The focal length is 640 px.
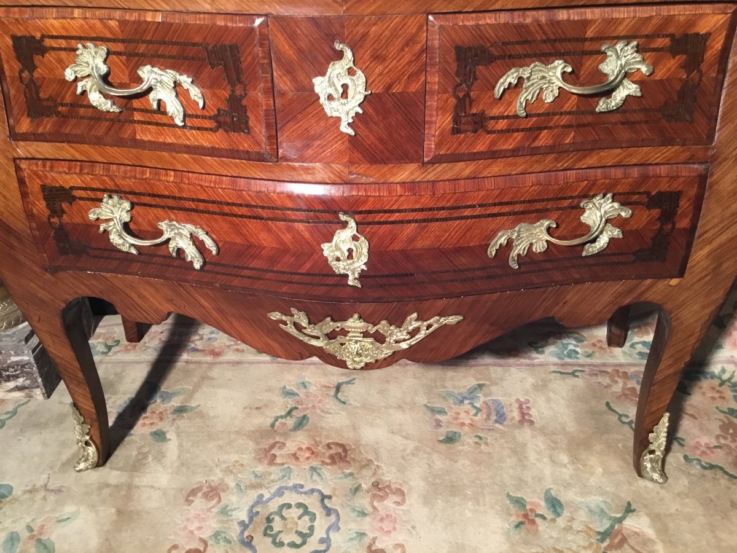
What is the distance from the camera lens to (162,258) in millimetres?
928

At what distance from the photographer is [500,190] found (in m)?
0.83

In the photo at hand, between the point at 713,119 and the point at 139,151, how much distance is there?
0.74m

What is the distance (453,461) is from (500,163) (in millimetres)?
660

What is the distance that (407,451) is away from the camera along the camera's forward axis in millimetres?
1261

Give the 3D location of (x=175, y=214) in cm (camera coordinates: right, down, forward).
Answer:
(-27, -9, 88)

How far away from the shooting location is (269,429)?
1316 millimetres

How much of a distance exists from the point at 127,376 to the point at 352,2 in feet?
3.51

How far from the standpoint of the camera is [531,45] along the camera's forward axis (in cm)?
74

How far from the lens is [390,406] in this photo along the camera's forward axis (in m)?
1.37

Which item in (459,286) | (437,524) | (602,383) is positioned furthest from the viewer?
(602,383)

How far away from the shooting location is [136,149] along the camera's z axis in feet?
2.74

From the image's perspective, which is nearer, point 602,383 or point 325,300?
point 325,300

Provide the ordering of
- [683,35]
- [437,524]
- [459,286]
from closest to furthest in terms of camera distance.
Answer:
[683,35] → [459,286] → [437,524]

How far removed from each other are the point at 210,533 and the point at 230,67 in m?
0.79

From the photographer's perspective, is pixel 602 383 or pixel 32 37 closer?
pixel 32 37

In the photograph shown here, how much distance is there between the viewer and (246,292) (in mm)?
915

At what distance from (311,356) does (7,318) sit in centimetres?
77

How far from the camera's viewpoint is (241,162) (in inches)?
31.9

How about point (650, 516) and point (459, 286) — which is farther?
point (650, 516)

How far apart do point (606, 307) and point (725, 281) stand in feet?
0.57

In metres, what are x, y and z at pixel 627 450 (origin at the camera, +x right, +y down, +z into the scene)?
(0.51, 0.34, 1.25)

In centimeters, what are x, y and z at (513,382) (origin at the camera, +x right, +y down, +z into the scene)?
(33, 24, 143)
